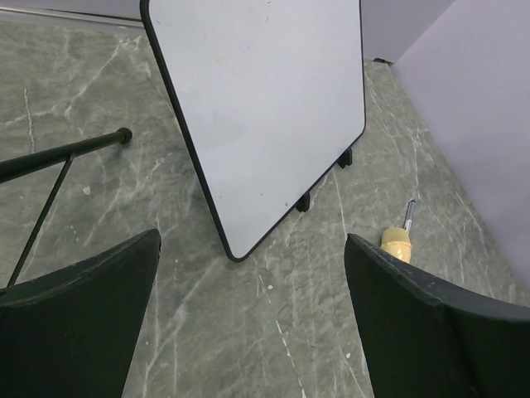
Operator: Robot, how far forward along the approach axis is the whiteboard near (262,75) from your fingertips, in cm?
Robot: 26.8 centimeters
